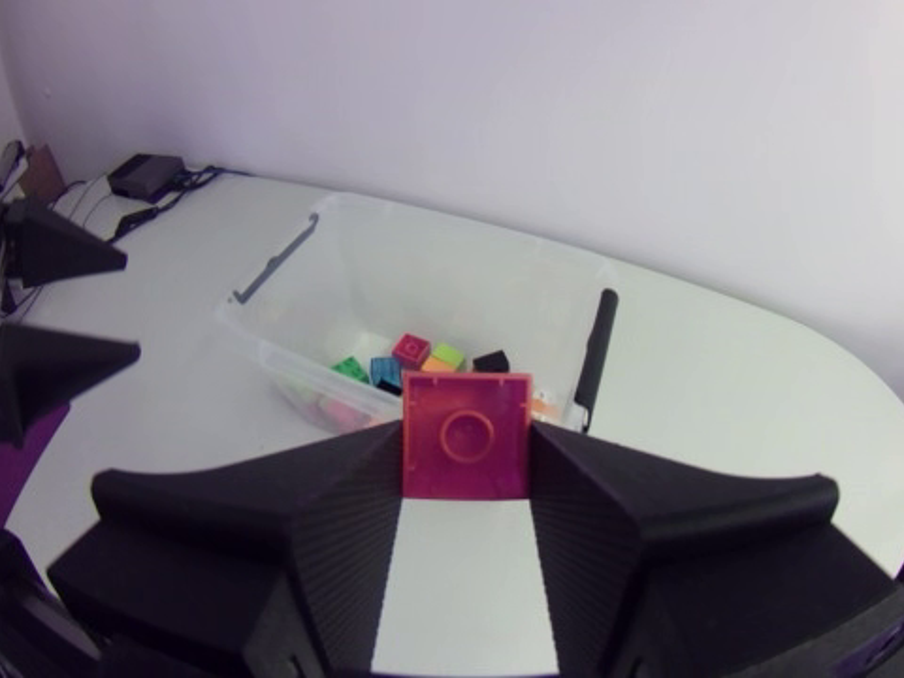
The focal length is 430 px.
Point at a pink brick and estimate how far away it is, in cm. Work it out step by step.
Pixel: (466, 432)
Edges: (465, 500), (468, 373)
Apparent size = √((468 - 465)² + (500 - 373)²) = 127 px
Physical size ≈ 3.1 cm
Distance = focal length · physical size / apparent size = 430 · 3.1 / 127 = 10.5 cm
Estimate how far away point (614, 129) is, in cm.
48.9
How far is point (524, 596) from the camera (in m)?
0.315
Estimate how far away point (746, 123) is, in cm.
40.5
